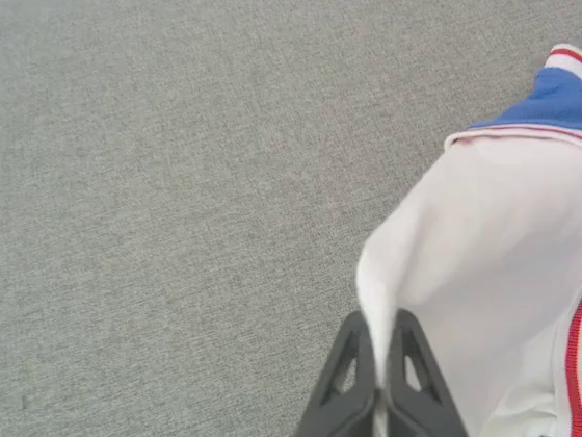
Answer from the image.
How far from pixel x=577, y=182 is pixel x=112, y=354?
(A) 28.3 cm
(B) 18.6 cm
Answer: (B)
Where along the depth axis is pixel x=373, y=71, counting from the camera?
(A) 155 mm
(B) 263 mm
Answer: (B)
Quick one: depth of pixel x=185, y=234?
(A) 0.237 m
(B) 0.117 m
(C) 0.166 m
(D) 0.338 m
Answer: (A)
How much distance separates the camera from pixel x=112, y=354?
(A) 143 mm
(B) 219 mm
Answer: (B)
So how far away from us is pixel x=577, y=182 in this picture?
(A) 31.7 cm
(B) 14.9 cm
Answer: (B)
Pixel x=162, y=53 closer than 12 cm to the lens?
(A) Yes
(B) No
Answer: (B)
